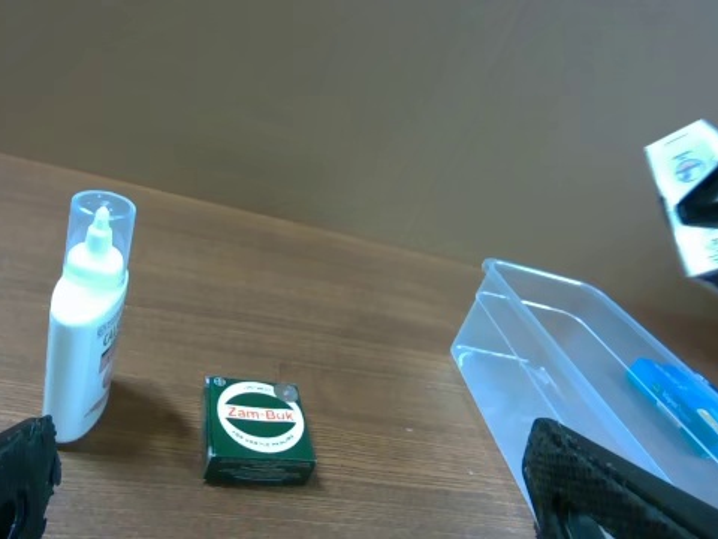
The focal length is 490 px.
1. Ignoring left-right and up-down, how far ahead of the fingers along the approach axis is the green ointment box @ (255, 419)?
6.1 inches
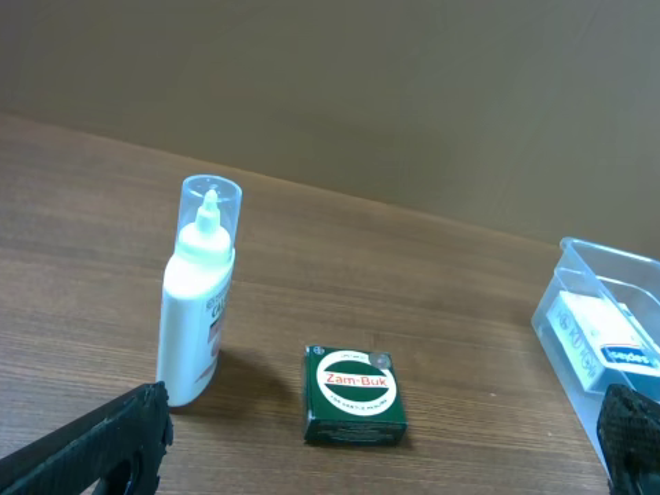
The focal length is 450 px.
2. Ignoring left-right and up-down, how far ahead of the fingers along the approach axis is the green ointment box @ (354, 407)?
5.5 inches
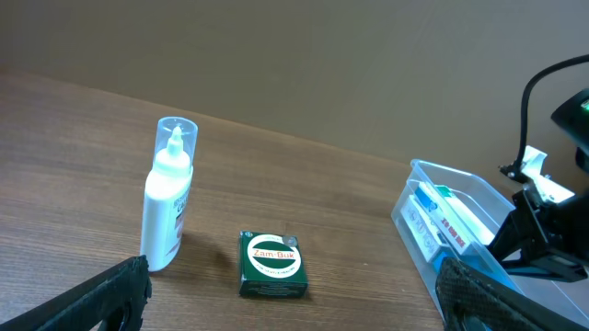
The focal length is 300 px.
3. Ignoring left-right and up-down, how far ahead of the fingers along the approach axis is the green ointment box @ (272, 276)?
5.3 inches
